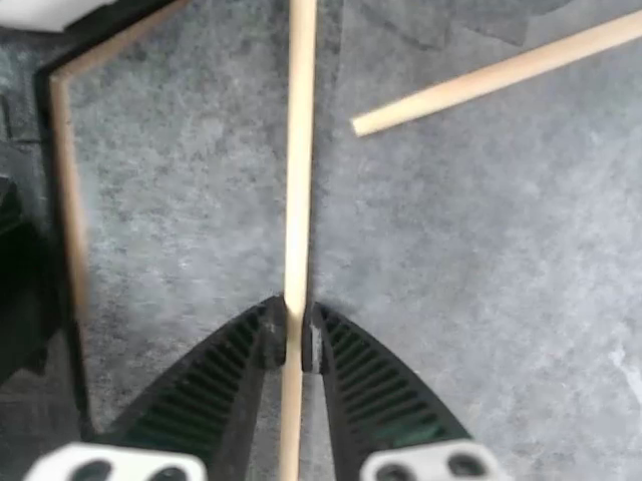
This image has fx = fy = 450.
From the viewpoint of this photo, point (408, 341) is 130 mm away.
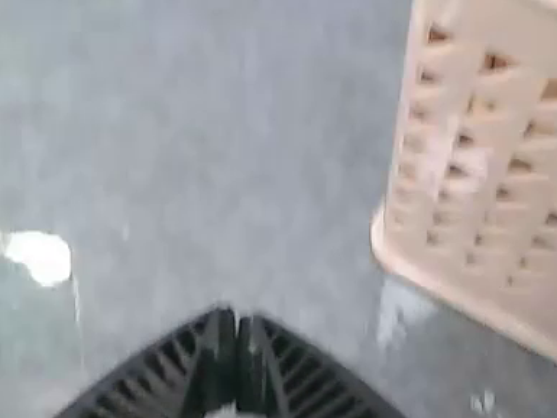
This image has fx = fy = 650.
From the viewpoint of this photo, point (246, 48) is 323 mm away.
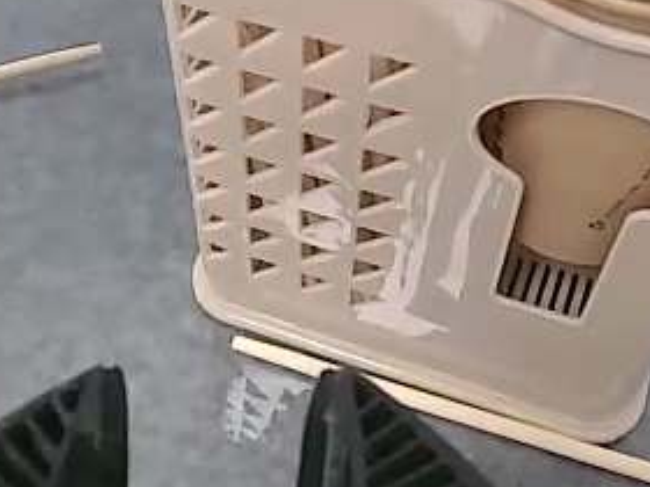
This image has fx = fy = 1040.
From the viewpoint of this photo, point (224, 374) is 326 mm away.
